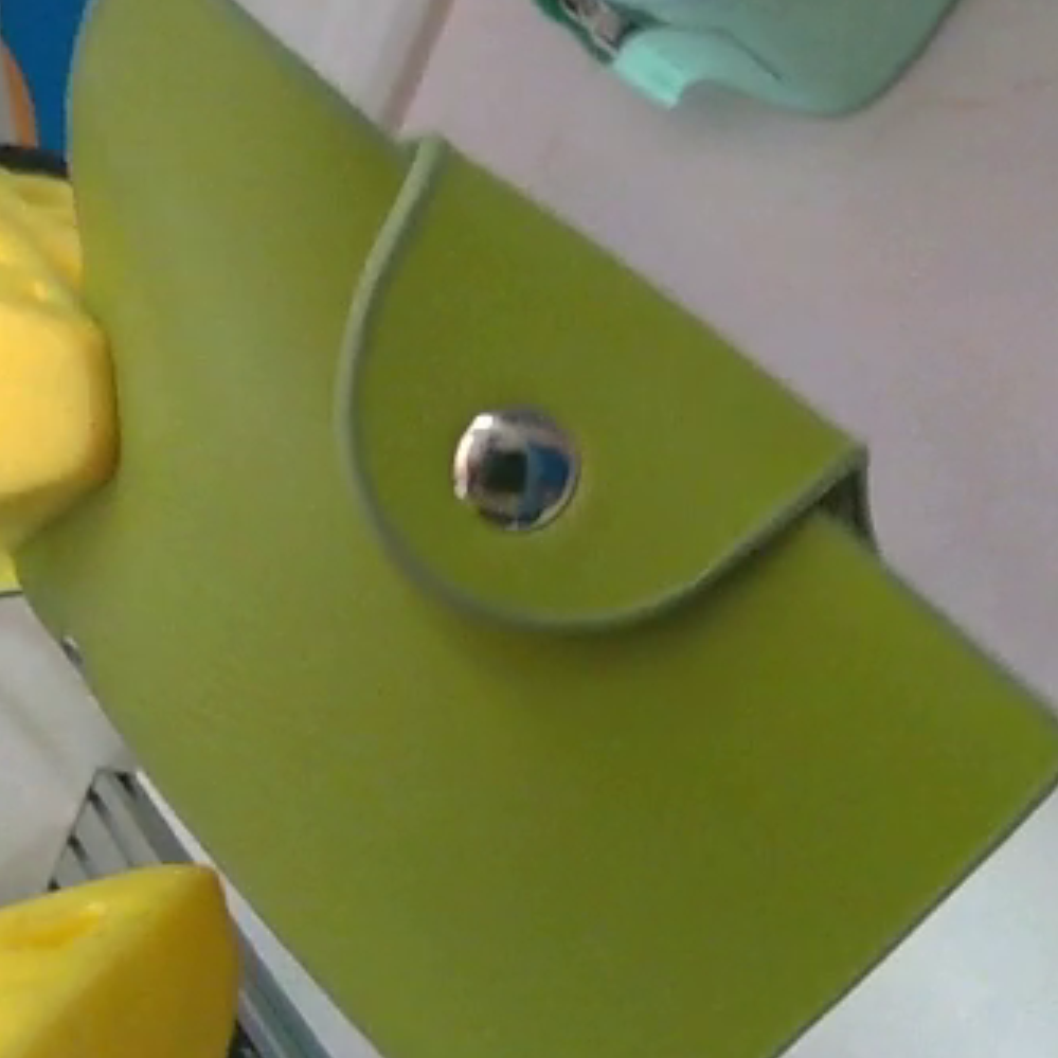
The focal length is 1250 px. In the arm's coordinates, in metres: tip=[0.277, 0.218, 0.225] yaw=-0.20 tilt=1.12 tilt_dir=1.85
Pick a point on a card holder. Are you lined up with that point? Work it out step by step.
Card holder: at (529, 671)
Where the gripper would land if it went straight down: (877, 951)
Gap right in the image ≈ -0.015 m
Gap up in the image ≈ 0.023 m
Image right, in the arm's axes = (cos(yaw), sin(yaw)) = (cos(-0.20), sin(-0.20)) = (0.980, -0.199)
Image up, in the arm's axes = (-sin(yaw), cos(yaw)) = (0.199, 0.980)
Move = gap right × image right + gap up × image up = -0.015 × (0.980, -0.199) + 0.023 × (0.199, 0.980) = (-0.010, 0.026) m
Goal = tip + move = (0.277, 0.218) + (-0.010, 0.026) = (0.267, 0.244) m
Length of the move = √((-0.010)² + 0.026²) = 0.028 m
Lined up (within 0.02 m)? 0.028 ≥ 0.02, so no
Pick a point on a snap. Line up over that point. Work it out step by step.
Snap: at (522, 468)
Where the gripper would land if it went straight down: (877, 951)
Gap right in the image ≈ -0.005 m
Gap up in the image ≈ 0.035 m
Image right, in the arm's axes = (cos(yaw), sin(yaw)) = (cos(-0.20), sin(-0.20)) = (0.980, -0.199)
Image up, in the arm's axes = (-sin(yaw), cos(yaw)) = (0.199, 0.980)
Move = gap right × image right + gap up × image up = -0.005 × (0.980, -0.199) + 0.035 × (0.199, 0.980) = (0.002, 0.035) m
Goal = tip + move = (0.277, 0.218) + (0.002, 0.035) = (0.279, 0.253) m
Length of the move = √(0.002² + 0.035²) = 0.035 m
Lined up before moving (within 0.02 m)? 0.035 ≥ 0.02, so no
